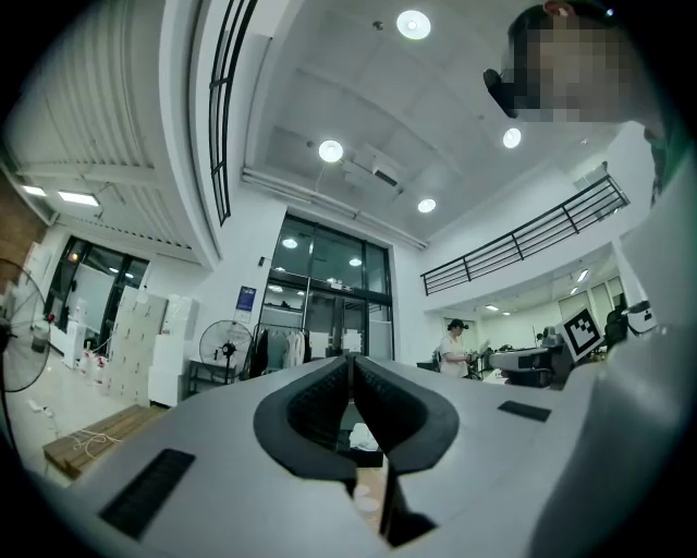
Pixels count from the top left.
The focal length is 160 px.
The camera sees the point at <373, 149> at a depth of 3.5 m.
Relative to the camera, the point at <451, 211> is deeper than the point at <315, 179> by 0.8 m.
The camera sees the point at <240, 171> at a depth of 3.2 m.
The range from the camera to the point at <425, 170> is 4.4 m.
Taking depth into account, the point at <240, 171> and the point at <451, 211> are 6.9 m apart.
